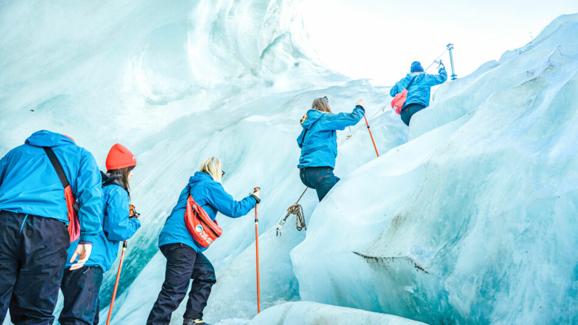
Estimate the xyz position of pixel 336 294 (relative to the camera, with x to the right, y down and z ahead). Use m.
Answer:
(0.31, 0.86, 2.67)

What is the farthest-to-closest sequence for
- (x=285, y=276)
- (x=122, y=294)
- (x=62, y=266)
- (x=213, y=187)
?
(x=122, y=294) → (x=285, y=276) → (x=213, y=187) → (x=62, y=266)

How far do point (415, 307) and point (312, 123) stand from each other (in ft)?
6.04

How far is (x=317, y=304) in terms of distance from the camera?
2084 mm

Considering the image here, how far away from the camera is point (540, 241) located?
1.64 meters

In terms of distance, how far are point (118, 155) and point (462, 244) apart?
2.10 metres

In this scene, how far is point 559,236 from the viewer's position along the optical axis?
1.58m

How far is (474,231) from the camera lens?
6.20ft

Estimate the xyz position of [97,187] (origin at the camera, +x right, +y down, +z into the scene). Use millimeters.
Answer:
(-1027, 136, 2188)

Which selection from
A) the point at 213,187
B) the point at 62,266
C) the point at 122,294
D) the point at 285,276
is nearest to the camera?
the point at 62,266

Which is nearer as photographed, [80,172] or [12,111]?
[80,172]

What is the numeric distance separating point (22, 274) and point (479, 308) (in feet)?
6.80

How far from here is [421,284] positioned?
79.4 inches

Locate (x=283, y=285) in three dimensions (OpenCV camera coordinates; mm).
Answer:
(-42, 1008, 3332)

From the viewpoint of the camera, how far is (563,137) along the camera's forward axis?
71.7 inches

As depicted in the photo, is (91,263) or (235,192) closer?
(91,263)

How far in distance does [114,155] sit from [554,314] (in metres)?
2.47

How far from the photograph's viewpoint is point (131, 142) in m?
6.03

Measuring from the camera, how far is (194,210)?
9.01 ft

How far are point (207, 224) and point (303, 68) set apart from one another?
5.68 metres

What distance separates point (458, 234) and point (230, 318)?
1802 millimetres

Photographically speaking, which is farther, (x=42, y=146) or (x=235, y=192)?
(x=235, y=192)

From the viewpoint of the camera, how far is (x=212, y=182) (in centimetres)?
288
